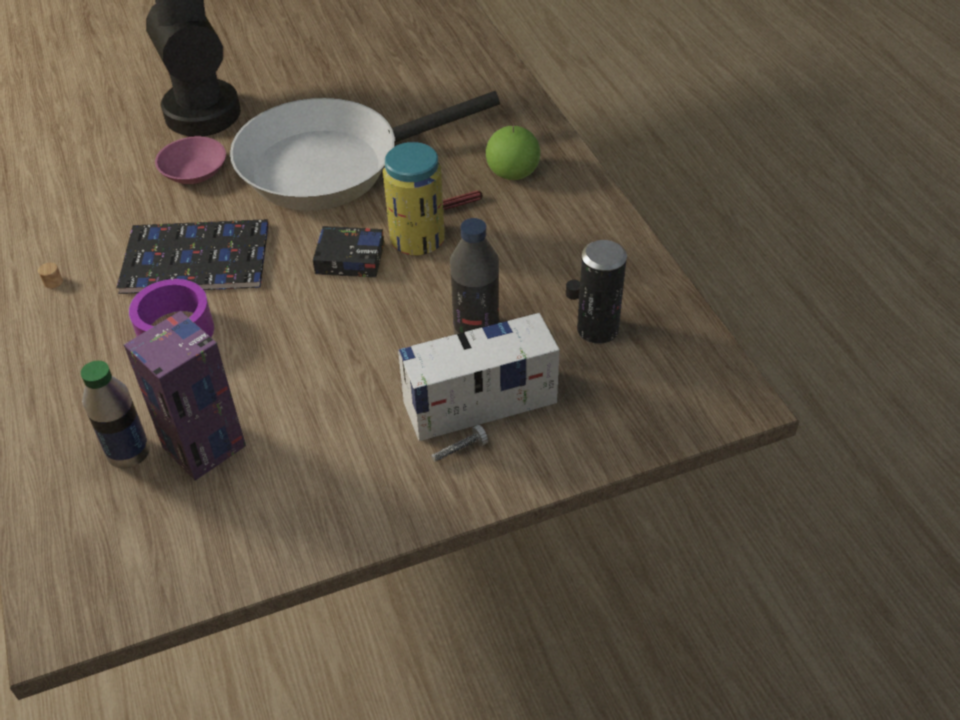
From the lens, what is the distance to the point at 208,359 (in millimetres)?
1139

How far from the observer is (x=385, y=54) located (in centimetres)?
183.2

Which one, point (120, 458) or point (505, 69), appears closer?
point (120, 458)

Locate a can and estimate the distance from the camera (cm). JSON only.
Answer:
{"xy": [601, 291], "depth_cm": 129.3}

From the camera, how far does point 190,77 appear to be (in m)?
1.61

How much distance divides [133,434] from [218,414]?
0.345 feet

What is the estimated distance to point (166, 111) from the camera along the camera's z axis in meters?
1.67

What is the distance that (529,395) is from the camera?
1272 millimetres

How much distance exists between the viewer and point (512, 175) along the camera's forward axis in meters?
1.56

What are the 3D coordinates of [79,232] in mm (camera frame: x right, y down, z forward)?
(-567, -181, 1530)

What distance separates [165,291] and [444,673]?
86.0cm

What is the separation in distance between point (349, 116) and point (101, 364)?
0.66m

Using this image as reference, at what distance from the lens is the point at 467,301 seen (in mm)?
1309

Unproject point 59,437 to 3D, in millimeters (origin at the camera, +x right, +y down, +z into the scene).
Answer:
(-497, 92, 1278)

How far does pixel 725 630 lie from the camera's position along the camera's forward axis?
1.91 metres

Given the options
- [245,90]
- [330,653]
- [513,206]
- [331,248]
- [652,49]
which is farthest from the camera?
[652,49]

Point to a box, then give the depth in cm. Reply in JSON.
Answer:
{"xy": [479, 376], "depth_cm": 121.7}

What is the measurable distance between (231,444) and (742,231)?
1.72 m

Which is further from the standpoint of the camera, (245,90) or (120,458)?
(245,90)
